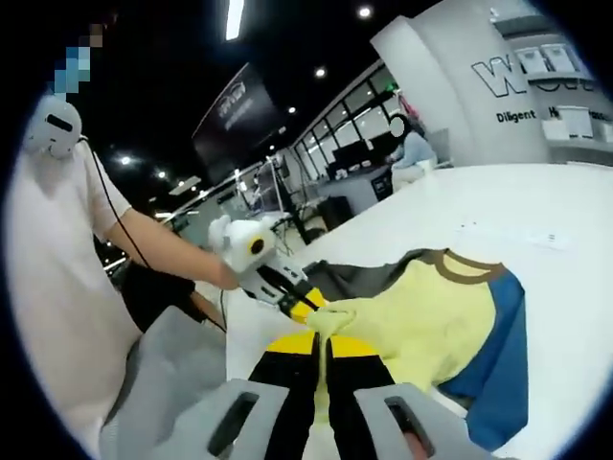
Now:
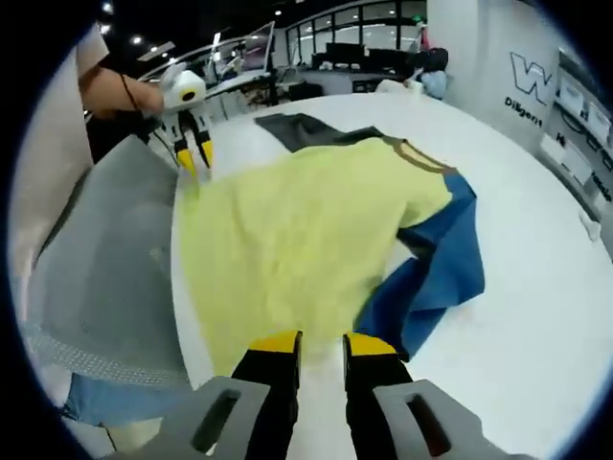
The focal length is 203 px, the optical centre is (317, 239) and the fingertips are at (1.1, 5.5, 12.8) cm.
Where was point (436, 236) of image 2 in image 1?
[478, 384]
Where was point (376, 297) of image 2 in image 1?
out of view
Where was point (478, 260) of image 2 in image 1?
[523, 386]
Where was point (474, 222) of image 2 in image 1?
[525, 333]
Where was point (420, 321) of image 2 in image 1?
out of view
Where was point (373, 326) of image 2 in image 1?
out of view
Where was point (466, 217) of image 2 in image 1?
[515, 331]
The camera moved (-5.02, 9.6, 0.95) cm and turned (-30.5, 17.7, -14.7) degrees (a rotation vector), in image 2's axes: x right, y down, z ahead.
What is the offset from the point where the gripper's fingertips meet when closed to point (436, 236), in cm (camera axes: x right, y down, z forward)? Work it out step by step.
In image 1: (478, 384)
Lens distortion: too large to triangulate
Estimated depth ≈ 19.7 cm
Right of the camera ≈ 13.1 cm
Down from the camera ≈ -0.3 cm
Offset = (right, down, depth) − fingertips = (13.1, -0.3, 19.7) − (1.1, 5.5, 12.8) = (12.0, -5.8, 6.9) cm
Between the fingers? no
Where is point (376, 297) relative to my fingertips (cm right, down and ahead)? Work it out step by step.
In image 1: out of view, so can't triangulate
Estimated depth ≈ 16.3 cm
Right of the camera ≈ 5.0 cm
Down from the camera ≈ 5.0 cm
Offset = (right, down, depth) − fingertips = (5.0, 5.0, 16.3) − (1.1, 5.5, 12.8) = (3.9, -0.5, 3.5) cm
Between the fingers? no
